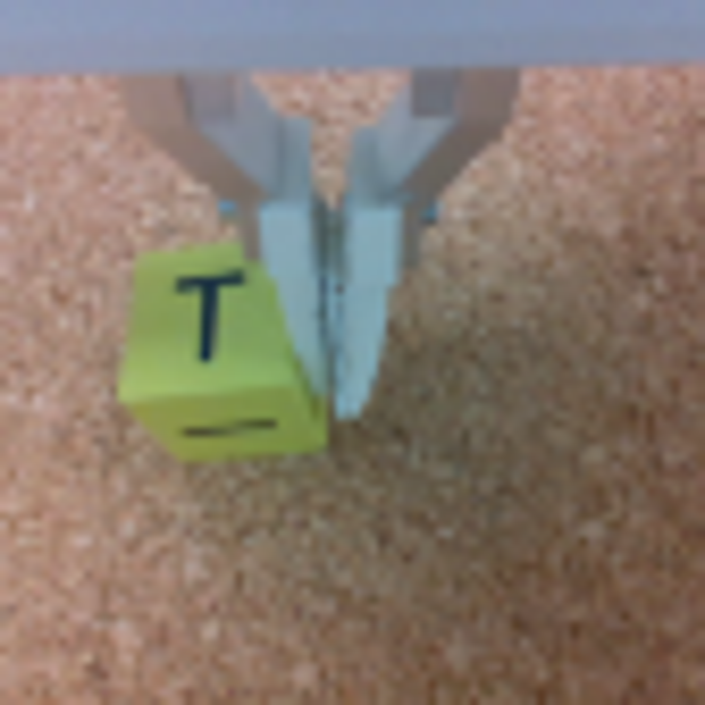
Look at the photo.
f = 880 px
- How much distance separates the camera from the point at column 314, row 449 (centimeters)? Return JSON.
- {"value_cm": 19.2}
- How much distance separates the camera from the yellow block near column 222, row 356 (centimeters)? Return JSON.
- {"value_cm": 17.4}
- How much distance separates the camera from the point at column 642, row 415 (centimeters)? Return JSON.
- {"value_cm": 18.7}
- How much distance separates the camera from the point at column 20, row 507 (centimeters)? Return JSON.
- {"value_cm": 19.7}
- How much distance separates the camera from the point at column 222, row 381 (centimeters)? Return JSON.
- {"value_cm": 15.7}
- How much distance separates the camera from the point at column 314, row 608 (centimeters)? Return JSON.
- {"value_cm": 17.8}
